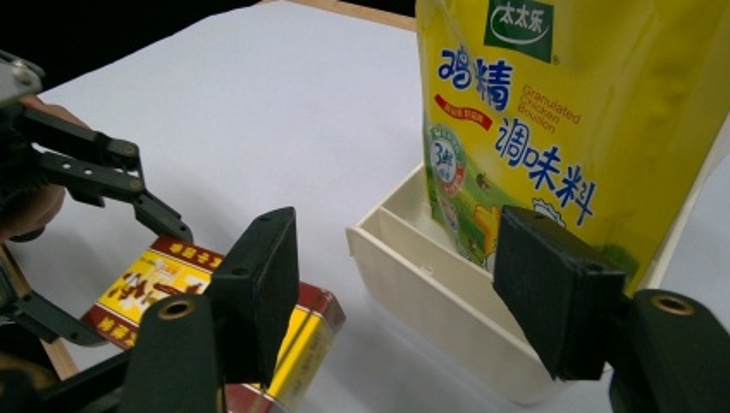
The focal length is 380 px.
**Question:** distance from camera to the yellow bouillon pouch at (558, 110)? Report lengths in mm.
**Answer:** Estimated at 133 millimeters.

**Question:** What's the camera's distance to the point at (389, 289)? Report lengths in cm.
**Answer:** The point at (389, 289) sits about 20.9 centimeters away.

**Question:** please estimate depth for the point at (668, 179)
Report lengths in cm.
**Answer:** 10.1 centimeters or so.

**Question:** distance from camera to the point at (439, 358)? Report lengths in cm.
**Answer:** It's about 22.8 centimeters away.

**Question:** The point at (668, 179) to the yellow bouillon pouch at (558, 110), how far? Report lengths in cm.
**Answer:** I'd say 4.3 centimeters.

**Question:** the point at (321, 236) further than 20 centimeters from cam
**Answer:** yes

